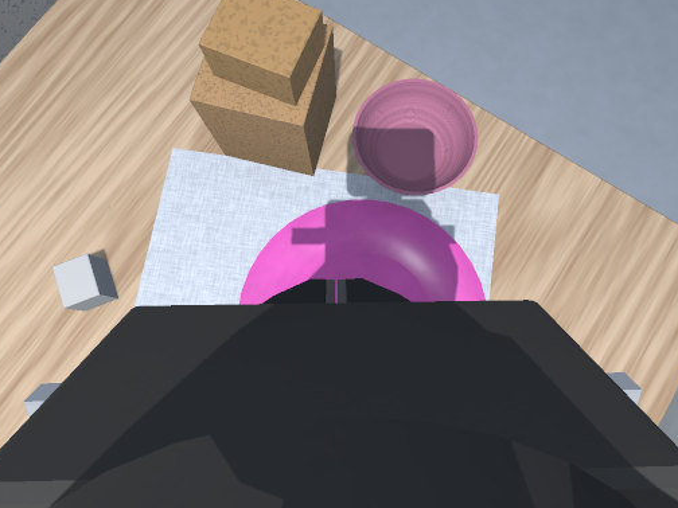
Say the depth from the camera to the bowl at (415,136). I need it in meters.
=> 0.41 m.
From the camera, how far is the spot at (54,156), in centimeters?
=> 42 cm.
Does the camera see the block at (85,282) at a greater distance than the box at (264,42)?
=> Yep.
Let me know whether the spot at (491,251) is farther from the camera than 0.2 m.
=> Yep.
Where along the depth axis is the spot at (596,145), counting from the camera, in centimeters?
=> 111 cm.
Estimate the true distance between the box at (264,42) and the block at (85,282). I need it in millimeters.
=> 235 mm.
